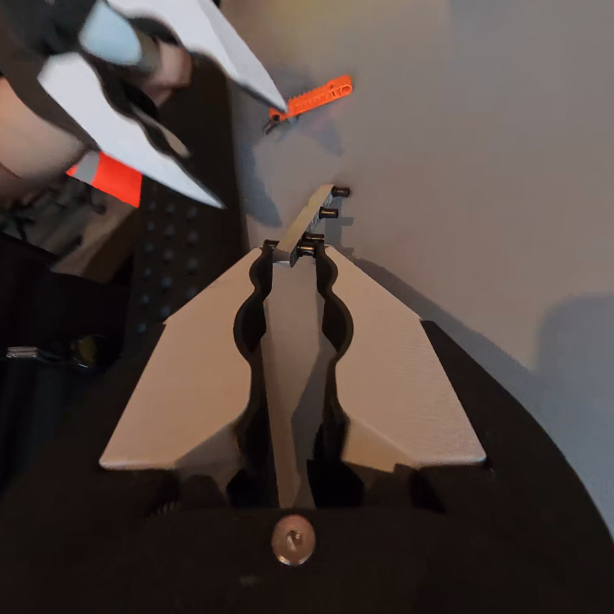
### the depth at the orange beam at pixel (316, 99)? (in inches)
8.9 in.

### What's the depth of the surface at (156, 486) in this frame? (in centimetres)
The depth is 6.2 cm.

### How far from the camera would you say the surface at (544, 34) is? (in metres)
It's roughly 0.161 m from the lens.

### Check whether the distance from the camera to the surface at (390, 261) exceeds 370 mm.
No.

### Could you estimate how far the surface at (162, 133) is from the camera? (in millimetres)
182 mm from the camera.

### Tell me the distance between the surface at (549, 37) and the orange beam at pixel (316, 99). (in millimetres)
It comes to 123 mm.

